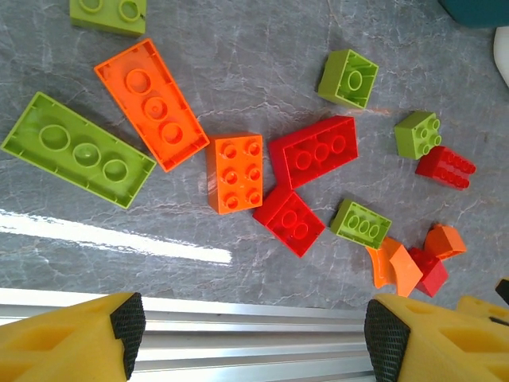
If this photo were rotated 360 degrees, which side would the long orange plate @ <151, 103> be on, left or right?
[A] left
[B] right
A
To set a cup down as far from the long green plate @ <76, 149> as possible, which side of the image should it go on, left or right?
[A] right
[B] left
A
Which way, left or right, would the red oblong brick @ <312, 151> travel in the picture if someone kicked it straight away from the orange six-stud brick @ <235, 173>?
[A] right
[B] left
A
